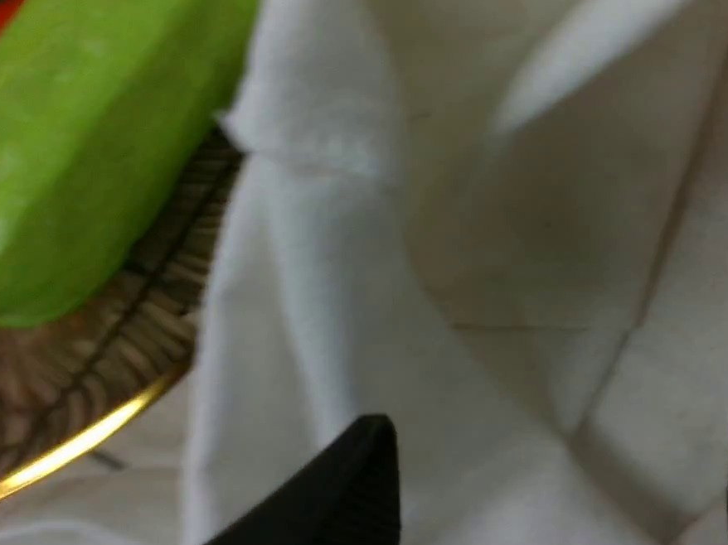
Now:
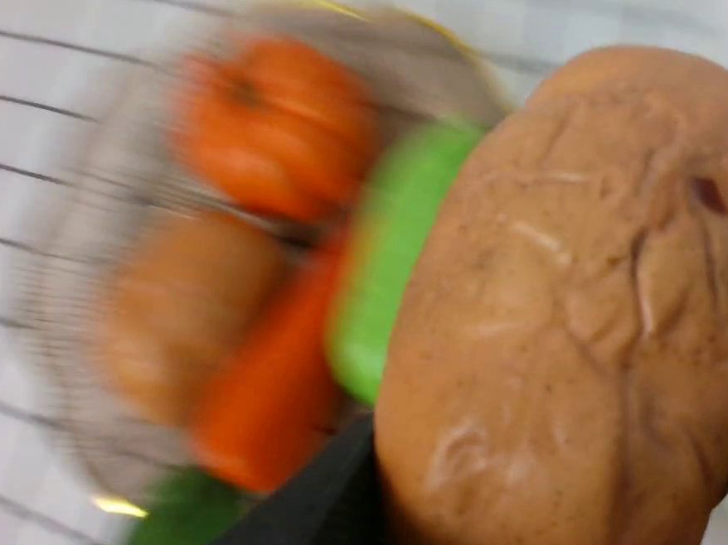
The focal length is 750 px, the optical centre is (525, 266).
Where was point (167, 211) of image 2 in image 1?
out of view
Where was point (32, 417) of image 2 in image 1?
out of view
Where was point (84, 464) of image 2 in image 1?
out of view
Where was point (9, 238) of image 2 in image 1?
out of view
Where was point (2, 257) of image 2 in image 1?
out of view
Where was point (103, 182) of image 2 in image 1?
out of view
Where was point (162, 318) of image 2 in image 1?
out of view
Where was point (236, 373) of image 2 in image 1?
out of view
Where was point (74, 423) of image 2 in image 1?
out of view
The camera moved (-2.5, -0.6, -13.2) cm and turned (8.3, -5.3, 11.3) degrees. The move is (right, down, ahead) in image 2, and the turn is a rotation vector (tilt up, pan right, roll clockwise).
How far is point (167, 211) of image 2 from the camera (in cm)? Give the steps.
Same point in image 1: out of view, so can't triangulate
Depth ≈ 38.5 cm
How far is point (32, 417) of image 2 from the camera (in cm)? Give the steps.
Same point in image 1: out of view, so can't triangulate
Depth ≈ 35.1 cm
